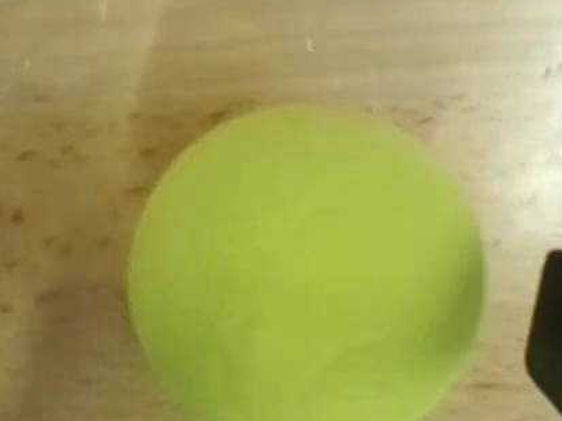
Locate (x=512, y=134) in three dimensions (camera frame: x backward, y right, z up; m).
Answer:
(-0.206, 0.044, 0.014)

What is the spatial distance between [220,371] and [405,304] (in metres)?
0.03

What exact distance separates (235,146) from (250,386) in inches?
1.51

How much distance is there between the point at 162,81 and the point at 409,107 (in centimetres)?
4.8

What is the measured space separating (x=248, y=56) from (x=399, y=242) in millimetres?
50

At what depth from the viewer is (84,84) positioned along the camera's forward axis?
18.2cm

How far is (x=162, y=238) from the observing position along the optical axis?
162 millimetres

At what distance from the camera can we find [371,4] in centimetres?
19.3

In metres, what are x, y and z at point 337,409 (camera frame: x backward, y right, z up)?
(-0.163, 0.009, -0.032)

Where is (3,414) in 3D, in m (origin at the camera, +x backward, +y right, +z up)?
(-0.195, -0.056, -0.041)

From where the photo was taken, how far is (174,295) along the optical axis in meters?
0.16

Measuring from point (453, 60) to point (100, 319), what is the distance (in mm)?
83

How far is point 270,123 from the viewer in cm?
16.4

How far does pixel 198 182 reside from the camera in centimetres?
16.1

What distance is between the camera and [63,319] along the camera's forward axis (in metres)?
0.19

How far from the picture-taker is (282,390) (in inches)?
6.29

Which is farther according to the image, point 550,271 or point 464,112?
point 464,112

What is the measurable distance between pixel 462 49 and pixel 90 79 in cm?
7.0

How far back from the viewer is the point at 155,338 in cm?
16.3

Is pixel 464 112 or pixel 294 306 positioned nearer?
pixel 294 306
